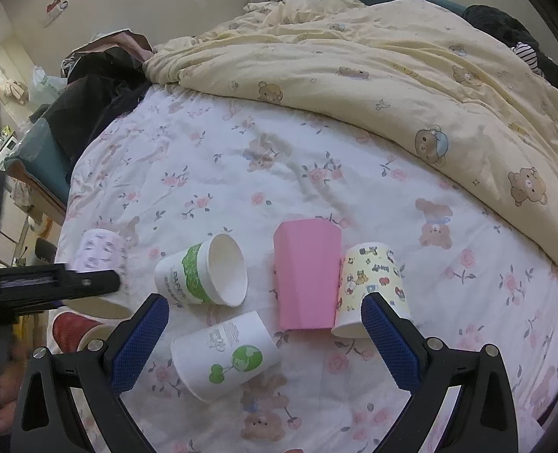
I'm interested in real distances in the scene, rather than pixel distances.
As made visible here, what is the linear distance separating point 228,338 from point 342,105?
0.330 m

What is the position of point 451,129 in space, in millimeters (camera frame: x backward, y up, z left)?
(-223, 124, -224)

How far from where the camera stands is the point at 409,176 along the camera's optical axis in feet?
0.866

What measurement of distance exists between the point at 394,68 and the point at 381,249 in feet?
1.202

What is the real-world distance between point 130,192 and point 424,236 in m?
0.464

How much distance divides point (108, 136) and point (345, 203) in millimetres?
634

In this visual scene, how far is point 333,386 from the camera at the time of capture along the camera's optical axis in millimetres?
178

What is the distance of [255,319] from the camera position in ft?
0.595

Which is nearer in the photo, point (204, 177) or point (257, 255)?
point (257, 255)

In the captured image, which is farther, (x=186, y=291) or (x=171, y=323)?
(x=171, y=323)

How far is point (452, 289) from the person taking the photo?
188mm

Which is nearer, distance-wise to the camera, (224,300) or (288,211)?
(224,300)

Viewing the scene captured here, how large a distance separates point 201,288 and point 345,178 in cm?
21.1

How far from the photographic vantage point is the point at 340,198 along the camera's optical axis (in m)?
0.275

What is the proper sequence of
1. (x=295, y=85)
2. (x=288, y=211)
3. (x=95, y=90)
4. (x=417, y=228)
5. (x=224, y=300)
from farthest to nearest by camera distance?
1. (x=95, y=90)
2. (x=295, y=85)
3. (x=288, y=211)
4. (x=417, y=228)
5. (x=224, y=300)

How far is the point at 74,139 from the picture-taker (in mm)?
452

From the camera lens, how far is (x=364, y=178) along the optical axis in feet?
0.911

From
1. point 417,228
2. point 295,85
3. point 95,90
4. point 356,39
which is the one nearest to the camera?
point 417,228

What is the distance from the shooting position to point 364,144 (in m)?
0.306

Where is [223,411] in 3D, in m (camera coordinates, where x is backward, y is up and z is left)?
(-0.177, -0.187, 0.052)

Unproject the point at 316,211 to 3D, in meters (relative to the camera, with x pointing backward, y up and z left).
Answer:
(-0.281, 0.018, -0.046)

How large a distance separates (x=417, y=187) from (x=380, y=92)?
0.147 metres

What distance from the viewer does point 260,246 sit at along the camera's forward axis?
0.272m
